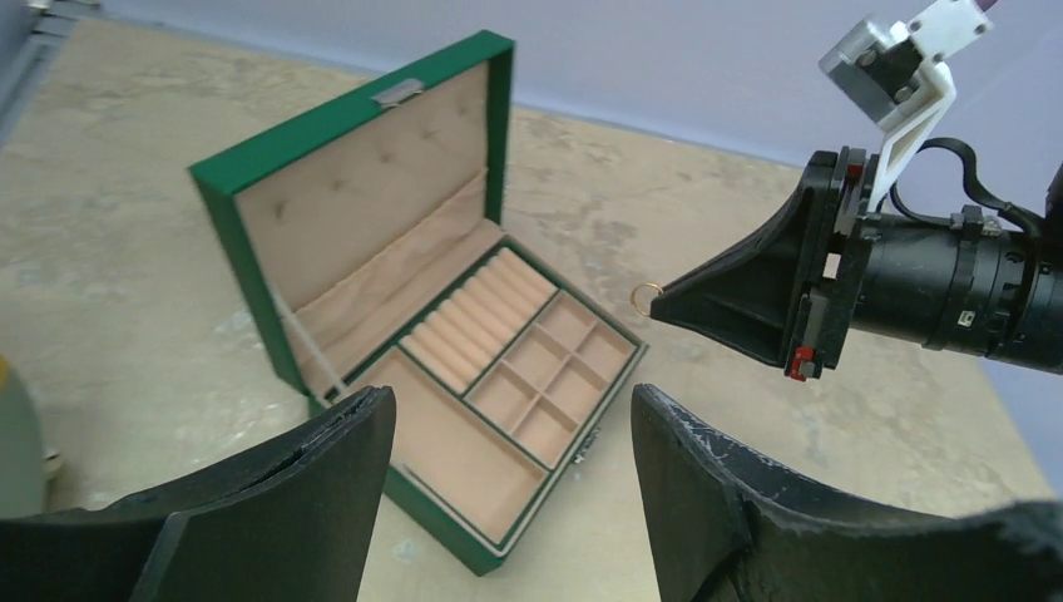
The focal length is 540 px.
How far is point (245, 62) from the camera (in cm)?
58.3
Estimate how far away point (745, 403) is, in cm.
55.9
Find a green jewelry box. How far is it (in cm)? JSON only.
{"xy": [404, 301], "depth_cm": 42.4}
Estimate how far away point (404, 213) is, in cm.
38.8
